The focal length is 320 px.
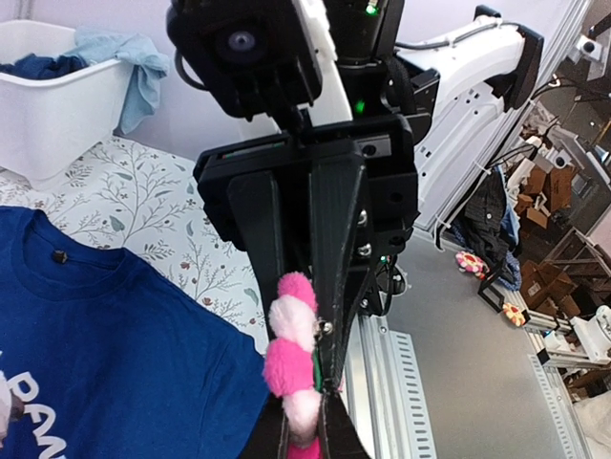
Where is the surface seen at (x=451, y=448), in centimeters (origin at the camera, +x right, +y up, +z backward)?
(18.5, -27.8, -31.0)

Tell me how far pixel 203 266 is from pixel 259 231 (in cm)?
30.2

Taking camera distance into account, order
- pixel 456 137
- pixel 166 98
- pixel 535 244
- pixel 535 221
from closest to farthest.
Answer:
1. pixel 456 137
2. pixel 166 98
3. pixel 535 244
4. pixel 535 221

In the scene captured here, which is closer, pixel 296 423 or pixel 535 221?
pixel 296 423

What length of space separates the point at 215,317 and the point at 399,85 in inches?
11.26

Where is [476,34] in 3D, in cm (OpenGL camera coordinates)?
(18.3, 19.7, -26.8)

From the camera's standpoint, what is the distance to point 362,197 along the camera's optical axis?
0.392 ft

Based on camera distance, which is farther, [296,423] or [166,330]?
[166,330]

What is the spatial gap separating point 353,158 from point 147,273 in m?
0.296

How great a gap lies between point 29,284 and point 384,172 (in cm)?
35.2

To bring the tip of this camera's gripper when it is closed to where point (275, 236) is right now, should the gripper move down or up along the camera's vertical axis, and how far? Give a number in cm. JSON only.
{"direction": "up", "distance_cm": 4.8}

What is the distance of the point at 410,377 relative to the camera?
38.1 cm

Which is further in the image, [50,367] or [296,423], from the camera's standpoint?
[50,367]

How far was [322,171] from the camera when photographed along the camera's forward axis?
0.119 metres

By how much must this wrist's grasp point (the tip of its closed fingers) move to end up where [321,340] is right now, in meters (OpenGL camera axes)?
(0.005, 0.017, -0.002)

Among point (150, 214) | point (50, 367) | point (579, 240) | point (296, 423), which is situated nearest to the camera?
point (296, 423)

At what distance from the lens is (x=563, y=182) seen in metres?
3.300

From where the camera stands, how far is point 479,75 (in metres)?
0.280

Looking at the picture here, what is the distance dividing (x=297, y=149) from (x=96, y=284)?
28.5 cm

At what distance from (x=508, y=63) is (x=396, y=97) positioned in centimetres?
20.9

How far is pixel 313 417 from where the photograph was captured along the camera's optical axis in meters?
0.070

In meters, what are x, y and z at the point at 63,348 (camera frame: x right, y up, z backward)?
(-0.222, -0.116, -0.232)

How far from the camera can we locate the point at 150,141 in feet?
1.891

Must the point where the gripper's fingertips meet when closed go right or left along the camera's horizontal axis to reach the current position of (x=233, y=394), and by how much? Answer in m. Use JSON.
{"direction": "left", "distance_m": 0.066}

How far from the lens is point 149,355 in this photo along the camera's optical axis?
0.271m

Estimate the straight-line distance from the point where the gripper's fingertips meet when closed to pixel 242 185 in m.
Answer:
0.079

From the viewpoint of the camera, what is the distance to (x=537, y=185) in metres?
3.380
